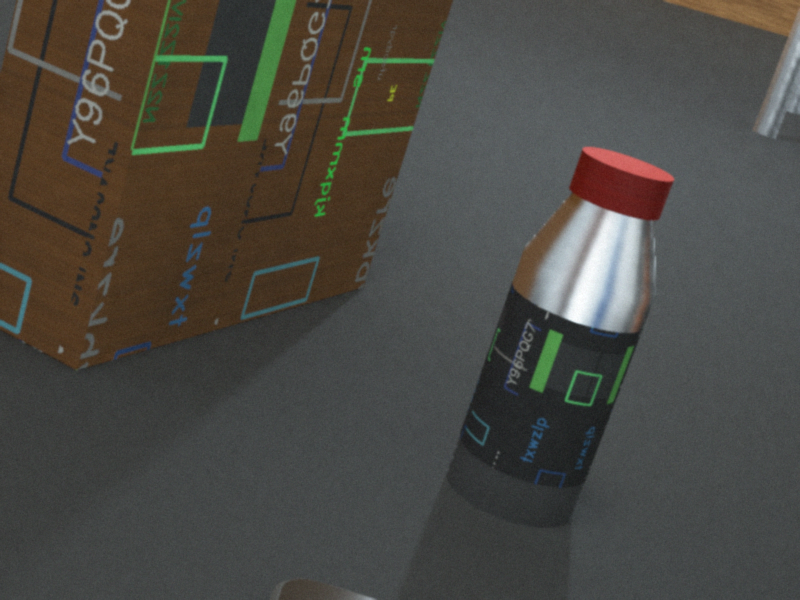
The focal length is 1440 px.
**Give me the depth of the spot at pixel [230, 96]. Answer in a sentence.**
The range from the camera to the spot at pixel [230, 96] is 19.1 inches.

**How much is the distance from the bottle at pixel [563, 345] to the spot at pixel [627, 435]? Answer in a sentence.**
Going straight from the bottle at pixel [563, 345] to the spot at pixel [627, 435] covers 5.5 inches.

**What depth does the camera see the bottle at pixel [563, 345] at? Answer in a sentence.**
The picture puts the bottle at pixel [563, 345] at a depth of 17.5 inches.

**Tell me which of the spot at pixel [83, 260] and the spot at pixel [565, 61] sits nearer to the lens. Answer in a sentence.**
Checking the spot at pixel [83, 260] against the spot at pixel [565, 61], the one with less depth is the spot at pixel [83, 260].

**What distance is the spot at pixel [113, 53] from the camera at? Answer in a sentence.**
The spot at pixel [113, 53] lies at roughly 17.6 inches from the camera.

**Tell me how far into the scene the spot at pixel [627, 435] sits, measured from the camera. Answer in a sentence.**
The camera sees the spot at pixel [627, 435] at a depth of 22.5 inches.

